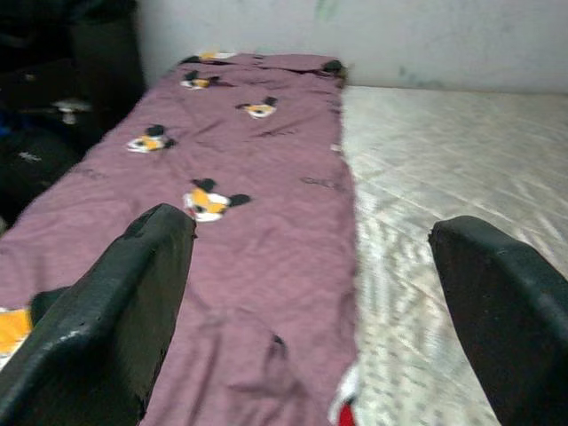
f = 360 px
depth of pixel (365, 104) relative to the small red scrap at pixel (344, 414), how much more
79.1 centimeters
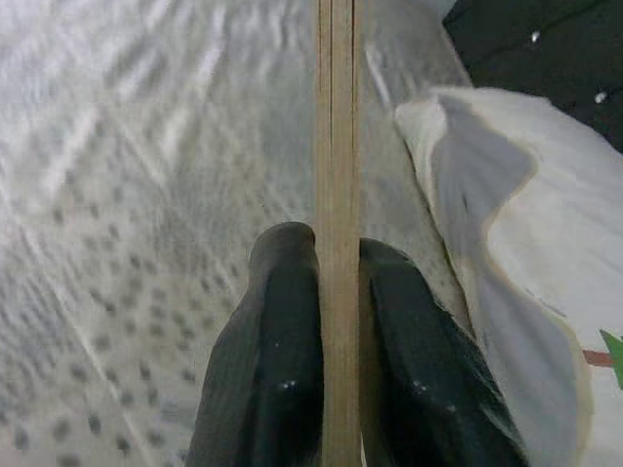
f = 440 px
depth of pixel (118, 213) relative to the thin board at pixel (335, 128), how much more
20.7 centimeters
